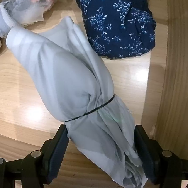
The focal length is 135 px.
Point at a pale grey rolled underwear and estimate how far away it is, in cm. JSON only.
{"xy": [66, 67], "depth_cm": 9.0}
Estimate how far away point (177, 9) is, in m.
0.105
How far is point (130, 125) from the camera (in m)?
0.102
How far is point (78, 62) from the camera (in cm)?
9.6
